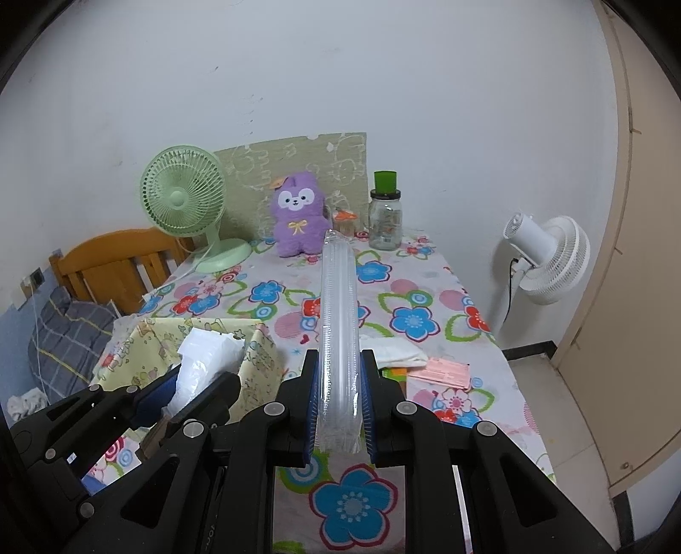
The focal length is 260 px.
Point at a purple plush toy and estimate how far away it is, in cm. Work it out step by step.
Location: (301, 226)
Edge pixels: (273, 216), (322, 211)
Apparent size = sqrt((322 - 273)**2 + (216 - 211)**2) = 49 px
True size ~ 12.1 cm
Depth = focal length * true size / apparent size = 260 * 12.1 / 49 = 64.2 cm
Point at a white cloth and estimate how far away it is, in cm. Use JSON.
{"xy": [391, 350], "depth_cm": 30.1}
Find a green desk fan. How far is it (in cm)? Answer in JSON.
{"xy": [183, 189], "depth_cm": 44.4}
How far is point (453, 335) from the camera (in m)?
0.373
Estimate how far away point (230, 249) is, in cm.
65.9
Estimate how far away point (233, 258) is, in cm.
62.5
